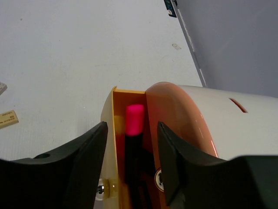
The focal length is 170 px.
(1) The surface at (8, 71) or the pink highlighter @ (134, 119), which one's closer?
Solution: The pink highlighter @ (134, 119)
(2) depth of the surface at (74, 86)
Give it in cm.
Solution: 38.1 centimeters
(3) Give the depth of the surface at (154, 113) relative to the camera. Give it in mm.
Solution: 190 millimeters
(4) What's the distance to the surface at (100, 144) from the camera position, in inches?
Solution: 4.7 inches
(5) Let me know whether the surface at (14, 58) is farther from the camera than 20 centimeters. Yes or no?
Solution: Yes
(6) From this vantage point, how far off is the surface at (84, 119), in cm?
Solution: 35.5 centimeters
